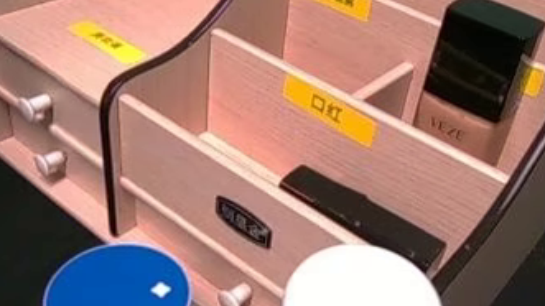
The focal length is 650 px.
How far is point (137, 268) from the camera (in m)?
0.25
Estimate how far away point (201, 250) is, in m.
0.30
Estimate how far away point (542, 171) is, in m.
0.26
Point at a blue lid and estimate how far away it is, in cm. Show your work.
Pixel: (116, 298)
Opposite edges: (45, 297), (190, 297)
Apparent size = 190 - 45 = 145 px
Physical size ≈ 5.3 cm
Depth = focal length · physical size / apparent size = 650 · 5.3 / 145 = 23.8 cm
